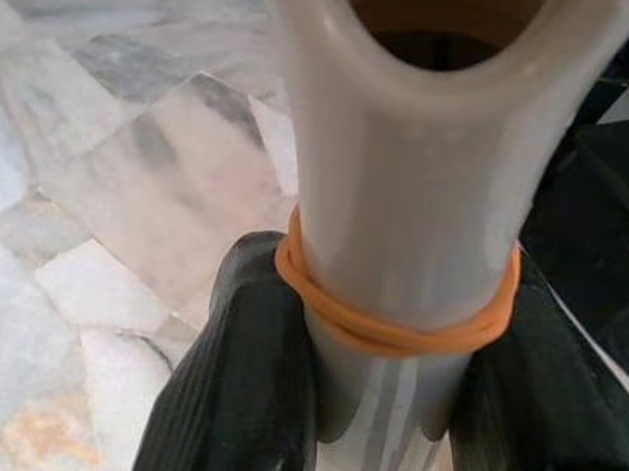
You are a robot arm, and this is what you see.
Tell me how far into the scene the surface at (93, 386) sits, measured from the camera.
~82.7 centimetres

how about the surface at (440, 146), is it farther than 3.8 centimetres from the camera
yes

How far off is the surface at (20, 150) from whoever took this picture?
~103.5 centimetres

